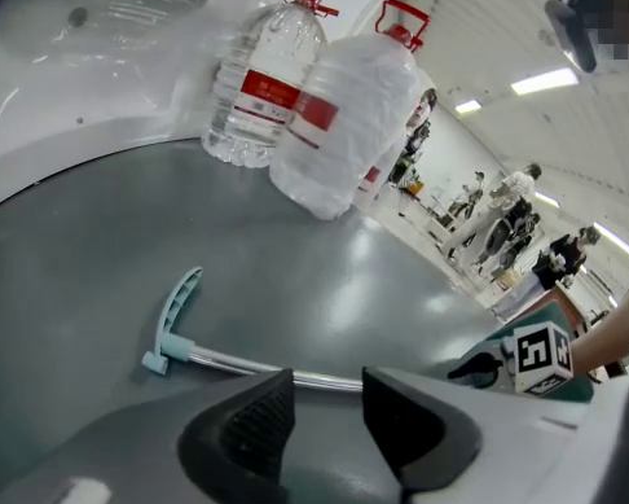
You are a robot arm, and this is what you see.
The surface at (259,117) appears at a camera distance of 45.2 cm.
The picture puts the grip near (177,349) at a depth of 15.8 cm.
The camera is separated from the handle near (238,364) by 18.0 cm.
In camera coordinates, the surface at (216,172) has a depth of 46.8 cm.
